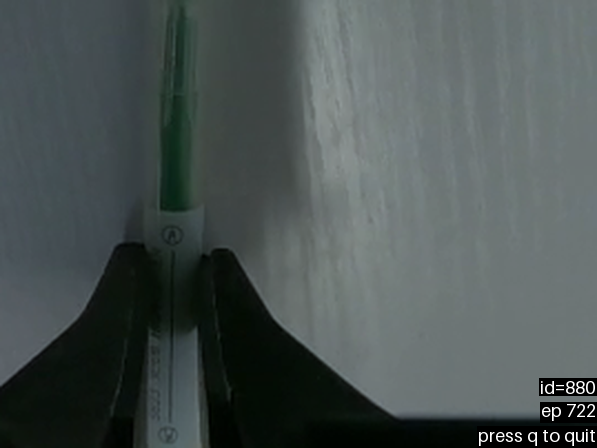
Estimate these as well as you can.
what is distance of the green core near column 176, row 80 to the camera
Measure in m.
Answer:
About 0.13 m.
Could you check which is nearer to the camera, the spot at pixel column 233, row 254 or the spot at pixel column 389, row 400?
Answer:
It looks like the spot at pixel column 233, row 254 is nearer.
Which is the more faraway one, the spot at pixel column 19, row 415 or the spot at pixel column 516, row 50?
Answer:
It would be the spot at pixel column 516, row 50.
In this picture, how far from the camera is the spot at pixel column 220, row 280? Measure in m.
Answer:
That's 0.12 m.
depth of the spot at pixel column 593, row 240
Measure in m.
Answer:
Close to 0.16 m.
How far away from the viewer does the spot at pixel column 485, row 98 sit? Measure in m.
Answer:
Estimated at 0.15 m.
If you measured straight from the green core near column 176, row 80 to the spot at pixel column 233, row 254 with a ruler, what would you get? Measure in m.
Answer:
About 0.03 m apart.
